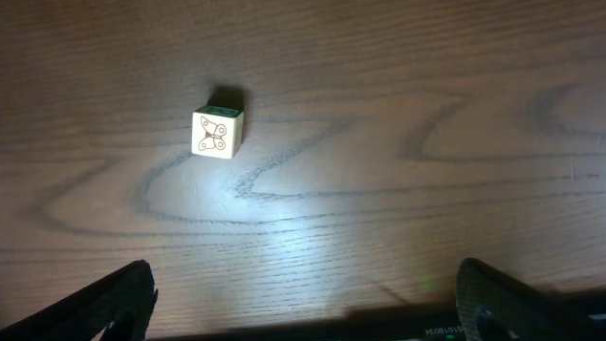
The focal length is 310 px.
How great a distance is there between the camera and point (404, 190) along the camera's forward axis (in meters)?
0.26

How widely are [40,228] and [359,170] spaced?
29.4 cm

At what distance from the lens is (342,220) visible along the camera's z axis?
10.66 inches

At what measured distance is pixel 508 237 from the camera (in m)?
0.27

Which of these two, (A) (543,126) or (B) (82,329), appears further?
(A) (543,126)

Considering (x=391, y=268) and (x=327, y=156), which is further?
(x=391, y=268)

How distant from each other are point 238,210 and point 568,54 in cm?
27.5

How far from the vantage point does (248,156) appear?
0.826 feet

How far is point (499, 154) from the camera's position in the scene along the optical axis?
0.808 ft

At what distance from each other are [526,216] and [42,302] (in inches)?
18.52

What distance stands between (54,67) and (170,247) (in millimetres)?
172

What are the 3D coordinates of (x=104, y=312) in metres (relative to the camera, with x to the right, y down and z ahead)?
(-0.047, 0.034, 0.073)

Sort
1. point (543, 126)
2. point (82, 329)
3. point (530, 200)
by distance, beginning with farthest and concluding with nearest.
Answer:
1. point (530, 200)
2. point (543, 126)
3. point (82, 329)

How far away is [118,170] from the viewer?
0.848ft

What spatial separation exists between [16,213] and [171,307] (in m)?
0.16

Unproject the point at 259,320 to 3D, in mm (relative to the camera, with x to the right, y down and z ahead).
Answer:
(-44, 153, 314)

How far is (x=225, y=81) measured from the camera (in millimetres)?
231

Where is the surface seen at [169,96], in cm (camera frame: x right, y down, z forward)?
(-10.2, -5.6, 23.5)

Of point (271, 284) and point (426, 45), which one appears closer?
point (426, 45)

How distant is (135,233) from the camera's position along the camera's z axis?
281 millimetres

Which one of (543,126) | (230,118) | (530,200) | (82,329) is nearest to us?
(82,329)

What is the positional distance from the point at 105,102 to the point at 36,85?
5.3cm

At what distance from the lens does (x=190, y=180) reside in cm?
26.0
